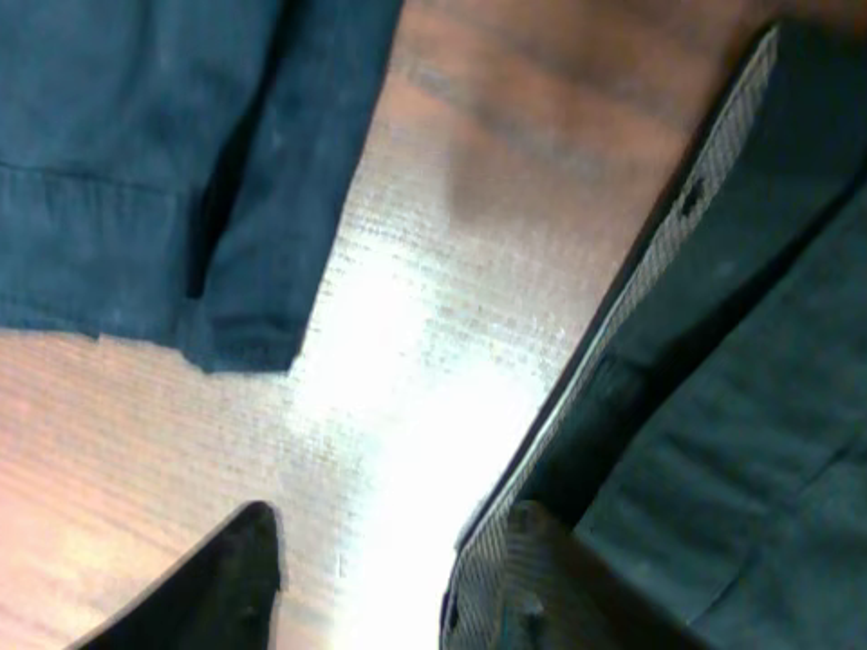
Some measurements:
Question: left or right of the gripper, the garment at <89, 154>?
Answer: left

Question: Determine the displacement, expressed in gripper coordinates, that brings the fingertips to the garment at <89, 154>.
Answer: left by 2.7 inches / up by 1.9 inches / forward by 2.5 inches

